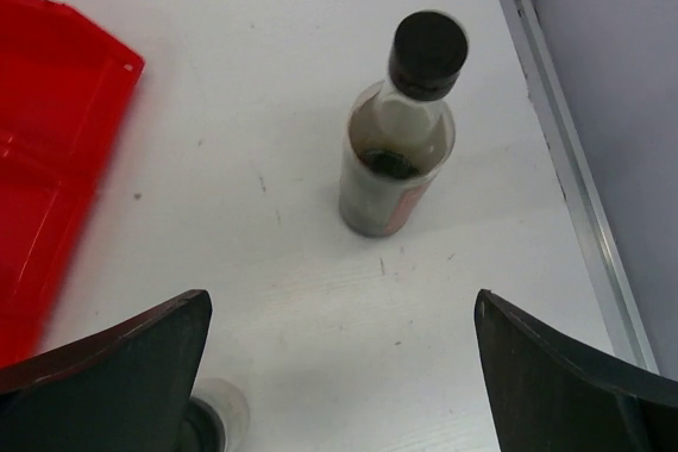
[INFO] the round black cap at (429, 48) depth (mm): 189
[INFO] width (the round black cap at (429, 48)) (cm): 3
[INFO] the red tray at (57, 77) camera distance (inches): 17
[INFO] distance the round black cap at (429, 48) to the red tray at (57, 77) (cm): 40
